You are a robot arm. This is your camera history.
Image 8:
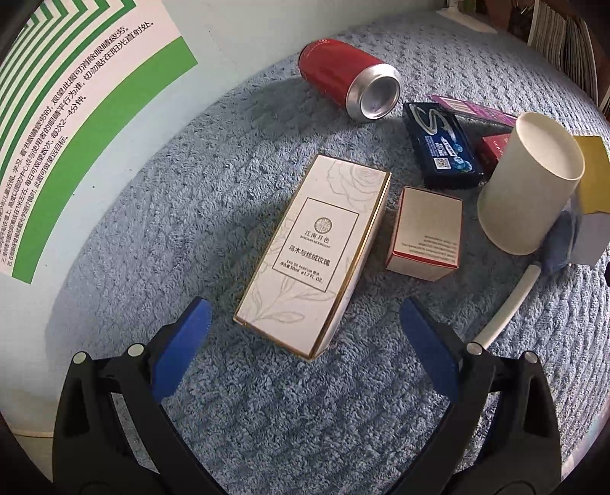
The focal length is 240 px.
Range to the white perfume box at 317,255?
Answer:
approx. 0.119 metres
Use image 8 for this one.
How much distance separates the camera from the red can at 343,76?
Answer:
approx. 0.163 metres
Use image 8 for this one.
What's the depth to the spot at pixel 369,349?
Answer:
approx. 0.139 metres
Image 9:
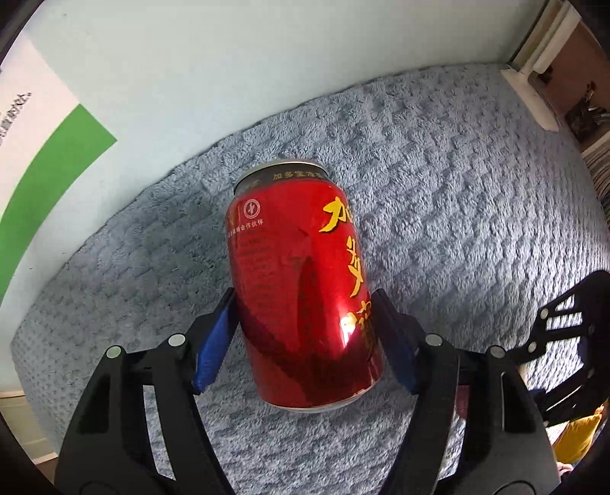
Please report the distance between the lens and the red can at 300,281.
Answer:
approx. 0.082 metres
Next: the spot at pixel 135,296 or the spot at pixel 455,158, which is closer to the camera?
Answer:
the spot at pixel 135,296
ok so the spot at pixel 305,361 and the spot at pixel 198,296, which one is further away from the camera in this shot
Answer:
the spot at pixel 198,296
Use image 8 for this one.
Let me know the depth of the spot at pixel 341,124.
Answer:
approx. 0.209 metres
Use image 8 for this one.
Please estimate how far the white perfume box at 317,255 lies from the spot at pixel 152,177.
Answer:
approx. 0.263 metres
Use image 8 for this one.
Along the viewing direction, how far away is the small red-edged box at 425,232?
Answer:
approx. 0.117 metres
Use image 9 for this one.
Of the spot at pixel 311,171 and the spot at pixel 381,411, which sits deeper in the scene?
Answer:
the spot at pixel 381,411
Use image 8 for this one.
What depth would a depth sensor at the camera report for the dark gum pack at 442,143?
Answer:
approx. 0.156 metres
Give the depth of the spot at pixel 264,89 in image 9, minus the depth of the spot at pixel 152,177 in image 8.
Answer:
-0.084 metres
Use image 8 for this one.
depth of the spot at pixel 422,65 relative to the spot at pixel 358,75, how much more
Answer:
approx. 0.071 metres
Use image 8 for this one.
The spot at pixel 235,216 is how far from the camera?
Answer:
approx. 0.197 metres
